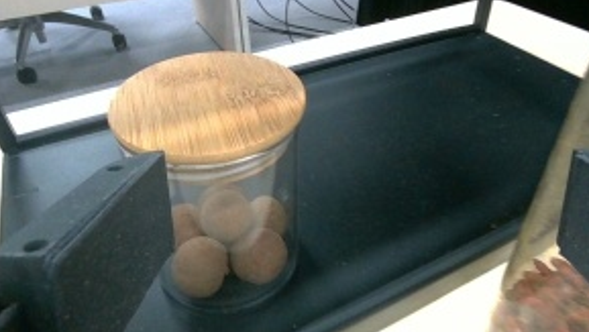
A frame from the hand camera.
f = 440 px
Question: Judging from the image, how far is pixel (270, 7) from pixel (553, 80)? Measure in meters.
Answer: Approximately 1.91 m.

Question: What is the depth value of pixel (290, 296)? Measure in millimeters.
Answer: 196 mm or so.

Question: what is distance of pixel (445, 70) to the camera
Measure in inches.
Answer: Depth: 14 in.

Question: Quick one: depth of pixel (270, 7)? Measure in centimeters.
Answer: Close to 208 cm.

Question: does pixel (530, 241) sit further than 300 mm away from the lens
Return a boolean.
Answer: false

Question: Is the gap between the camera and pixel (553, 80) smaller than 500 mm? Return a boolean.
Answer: true

